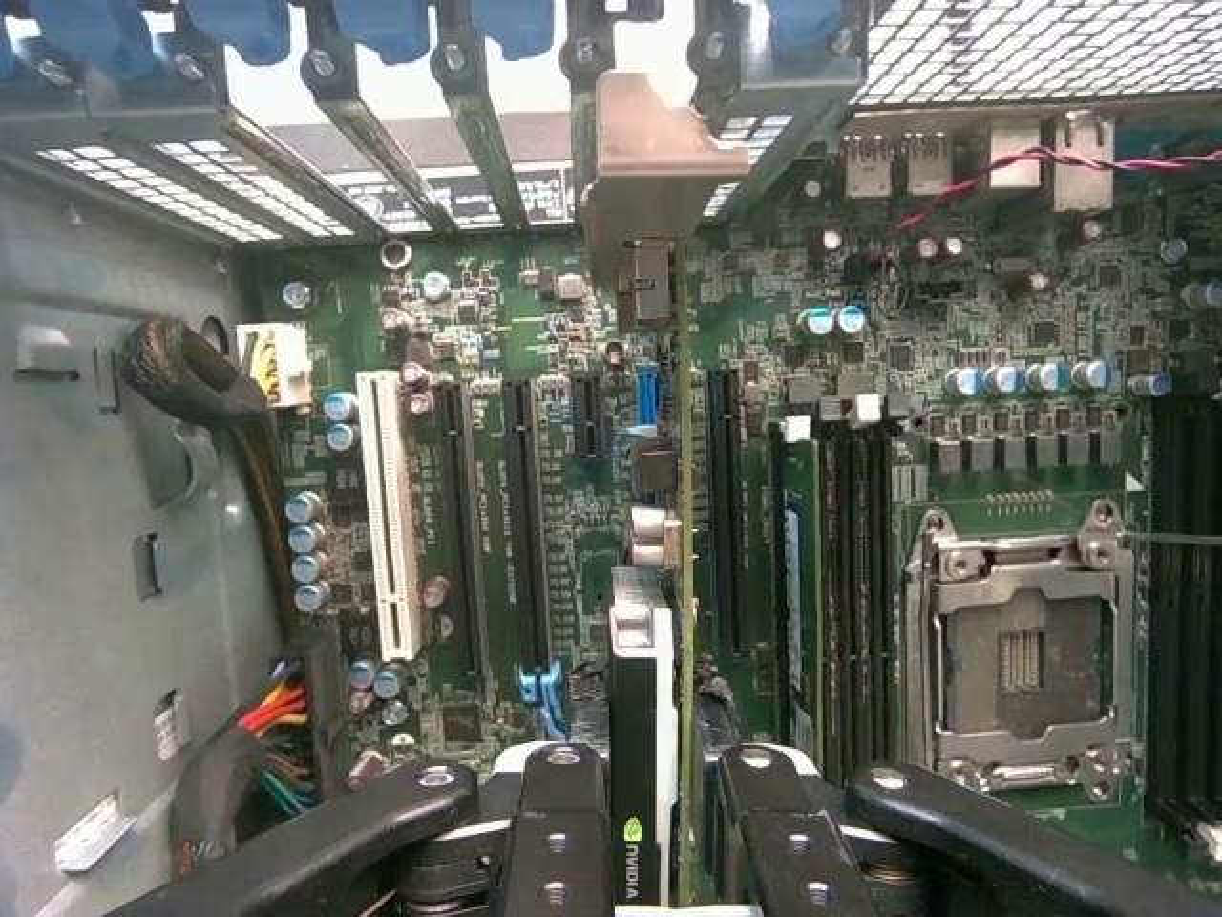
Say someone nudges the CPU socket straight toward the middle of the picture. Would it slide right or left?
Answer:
left
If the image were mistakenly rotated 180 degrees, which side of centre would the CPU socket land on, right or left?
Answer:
left
